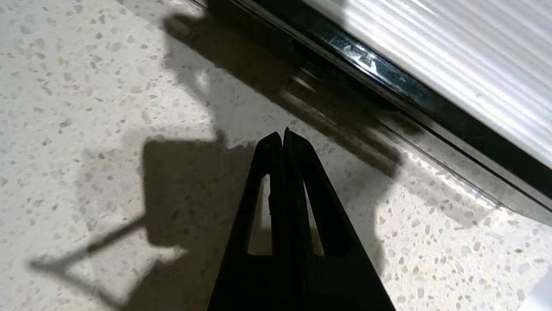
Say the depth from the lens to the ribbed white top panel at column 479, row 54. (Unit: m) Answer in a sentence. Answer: Along the camera's viewing axis, the ribbed white top panel at column 479, row 54 is 0.112 meters out.
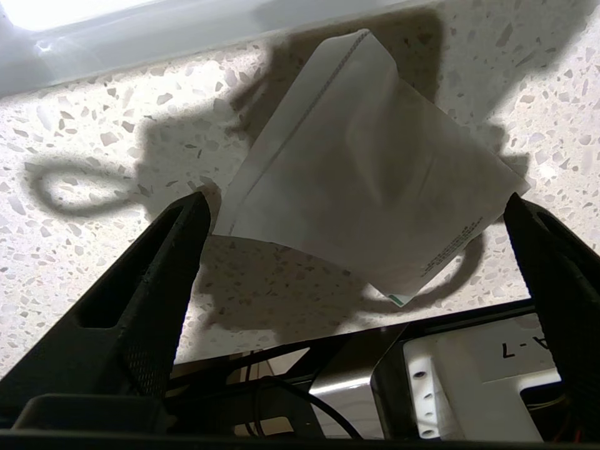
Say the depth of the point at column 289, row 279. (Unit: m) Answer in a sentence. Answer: Along the camera's viewing axis, the point at column 289, row 279 is 0.166 meters out.
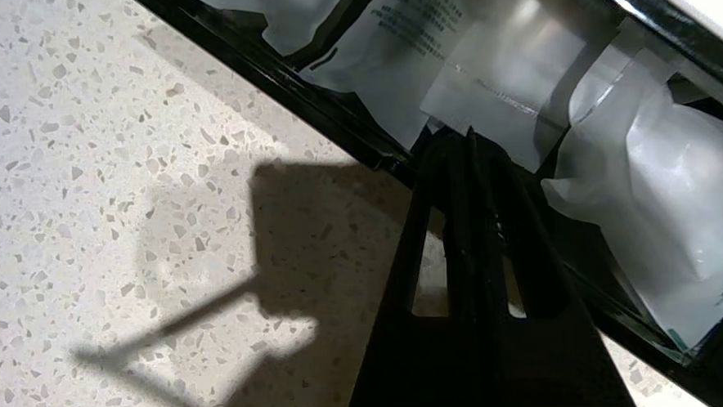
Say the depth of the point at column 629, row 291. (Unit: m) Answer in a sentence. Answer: Along the camera's viewing axis, the point at column 629, row 291 is 0.151 meters out.
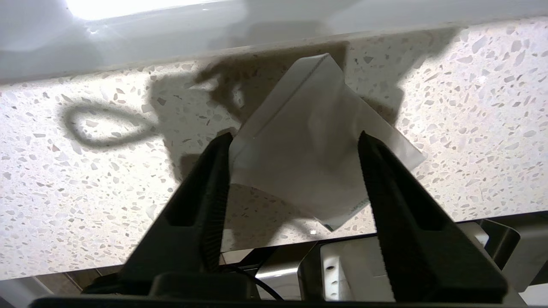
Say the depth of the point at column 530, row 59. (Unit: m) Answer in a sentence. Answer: Along the camera's viewing axis, the point at column 530, row 59 is 0.125 meters out.
